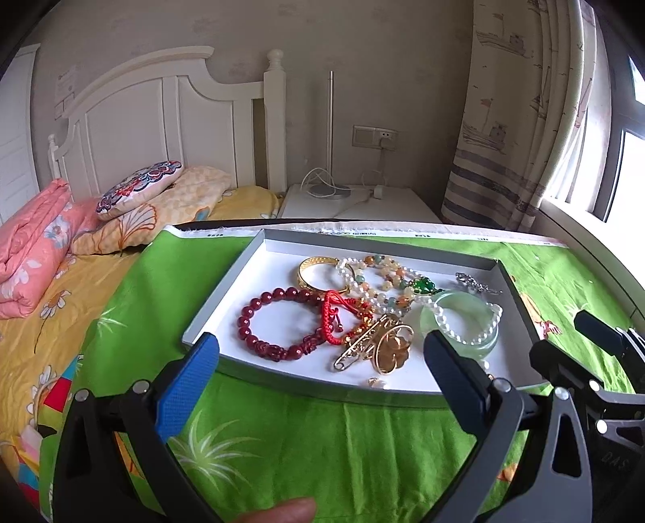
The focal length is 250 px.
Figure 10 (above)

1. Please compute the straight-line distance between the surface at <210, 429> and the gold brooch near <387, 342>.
0.148 metres
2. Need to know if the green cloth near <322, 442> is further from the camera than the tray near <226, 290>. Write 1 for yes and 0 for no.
0
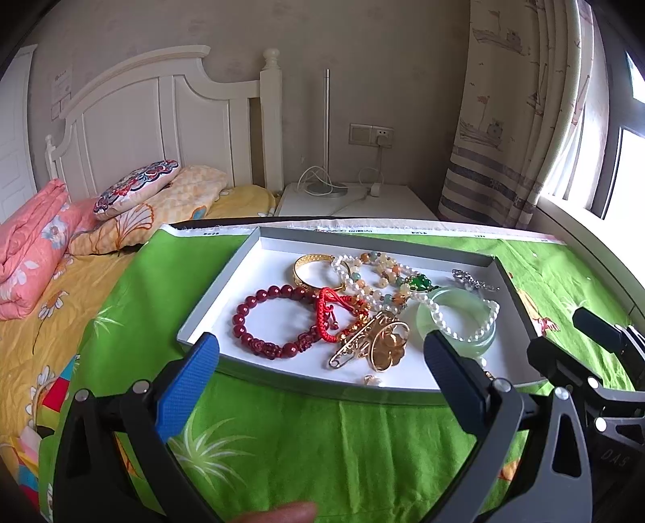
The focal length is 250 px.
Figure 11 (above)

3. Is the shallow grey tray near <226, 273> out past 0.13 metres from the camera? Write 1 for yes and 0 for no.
1
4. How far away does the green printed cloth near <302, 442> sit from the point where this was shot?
0.128 metres
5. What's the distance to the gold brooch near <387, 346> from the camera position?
0.180 metres
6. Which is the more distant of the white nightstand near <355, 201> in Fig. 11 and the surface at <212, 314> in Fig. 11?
The white nightstand near <355, 201> in Fig. 11
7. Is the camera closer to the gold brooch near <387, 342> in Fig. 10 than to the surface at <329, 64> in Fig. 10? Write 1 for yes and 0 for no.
1
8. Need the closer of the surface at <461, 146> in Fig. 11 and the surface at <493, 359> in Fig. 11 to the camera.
The surface at <493, 359> in Fig. 11
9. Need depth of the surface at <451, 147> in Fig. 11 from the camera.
0.881 metres
